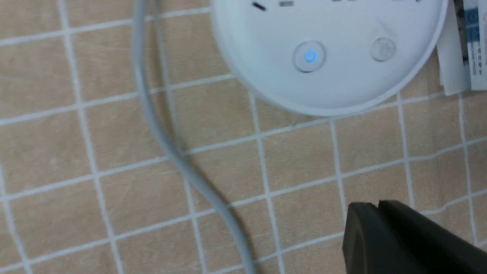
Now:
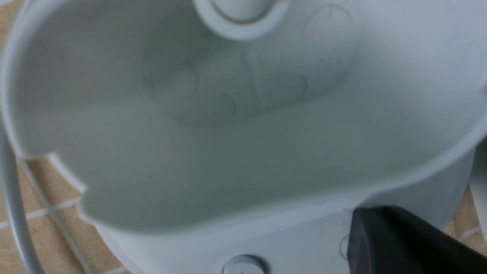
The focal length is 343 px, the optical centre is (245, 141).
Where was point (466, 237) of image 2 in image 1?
[419, 107]
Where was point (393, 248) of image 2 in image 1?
on the gripper
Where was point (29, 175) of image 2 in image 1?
out of view
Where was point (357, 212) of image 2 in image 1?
on the gripper
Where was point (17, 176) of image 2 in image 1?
out of view
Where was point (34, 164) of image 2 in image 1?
out of view
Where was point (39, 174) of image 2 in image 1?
out of view
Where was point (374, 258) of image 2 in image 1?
on the gripper
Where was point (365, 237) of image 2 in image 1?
on the gripper
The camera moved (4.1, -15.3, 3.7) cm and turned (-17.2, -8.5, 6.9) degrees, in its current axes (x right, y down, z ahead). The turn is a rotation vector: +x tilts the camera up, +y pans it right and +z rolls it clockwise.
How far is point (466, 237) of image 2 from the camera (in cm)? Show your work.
Match in image 1: (419, 107)
Lens distortion: small
With the camera's turn undone = (419, 107) rotated by (17.2, 8.5, -6.9) degrees = (497, -42)
Shift in y = -42 - 237 = -279 px
Pixels from centre = -42 - 141 = -183 px
Depth = (focal length · move down - pixels from centre · move ahead) / shift = (343 · (-15.3) - (-183) · 3.7) / (-279) = (-5247.9 - (-677.1)) / (-279) = -4570.8 / (-279) = 16.4 cm
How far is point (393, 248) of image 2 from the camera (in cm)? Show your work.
Match in image 1: it moves with the camera, so can't triangulate
Depth ≈ 9.0 cm
